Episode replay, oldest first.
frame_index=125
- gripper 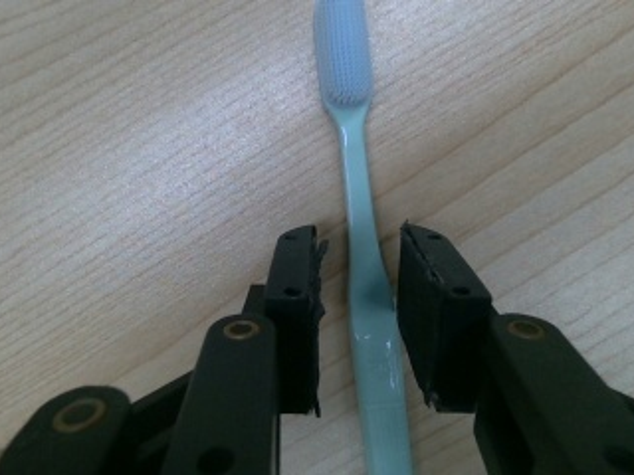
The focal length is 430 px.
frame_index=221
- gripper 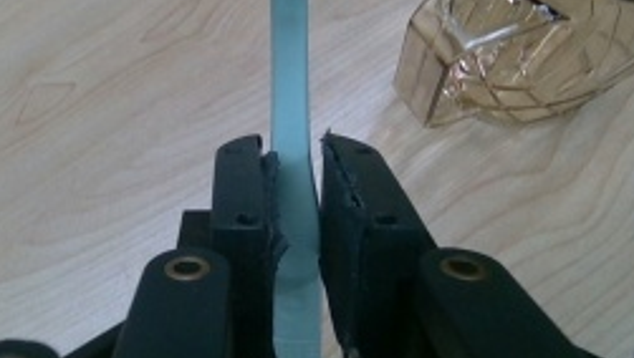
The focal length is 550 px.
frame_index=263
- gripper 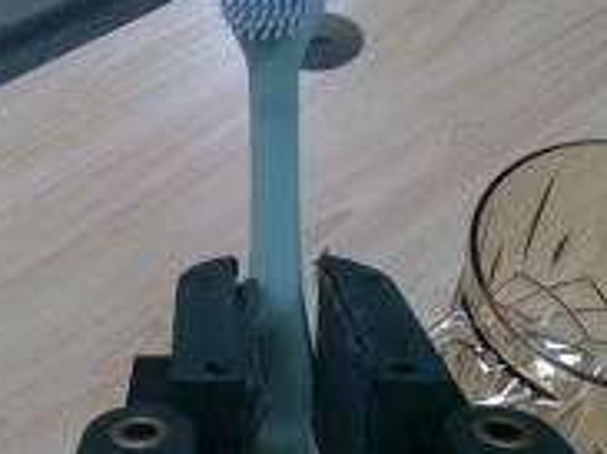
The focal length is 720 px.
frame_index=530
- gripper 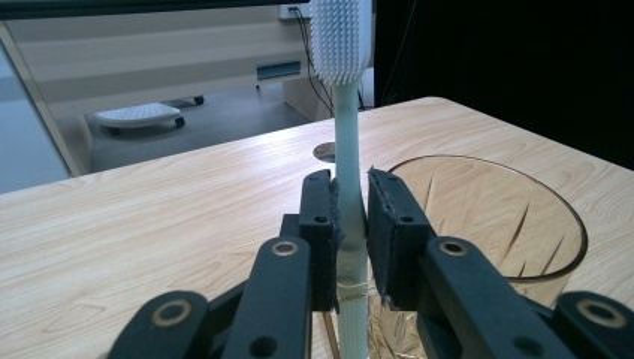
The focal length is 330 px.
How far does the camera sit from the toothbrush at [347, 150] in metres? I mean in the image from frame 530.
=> 0.099
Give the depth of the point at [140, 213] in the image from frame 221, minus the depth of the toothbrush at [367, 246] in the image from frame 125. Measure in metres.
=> 0.126
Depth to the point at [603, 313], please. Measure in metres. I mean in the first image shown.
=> 0.115
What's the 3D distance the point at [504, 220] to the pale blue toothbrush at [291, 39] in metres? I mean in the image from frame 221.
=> 0.166
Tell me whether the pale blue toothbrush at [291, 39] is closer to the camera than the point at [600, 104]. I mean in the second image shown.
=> Yes
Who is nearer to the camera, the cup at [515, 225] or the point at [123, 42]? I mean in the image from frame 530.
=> cup at [515, 225]
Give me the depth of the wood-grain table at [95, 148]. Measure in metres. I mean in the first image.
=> 0.112
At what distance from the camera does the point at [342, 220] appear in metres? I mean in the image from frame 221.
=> 0.089
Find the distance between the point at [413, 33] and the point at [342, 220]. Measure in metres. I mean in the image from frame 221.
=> 0.103
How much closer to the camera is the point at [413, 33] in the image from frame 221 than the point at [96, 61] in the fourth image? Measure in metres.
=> 0.979
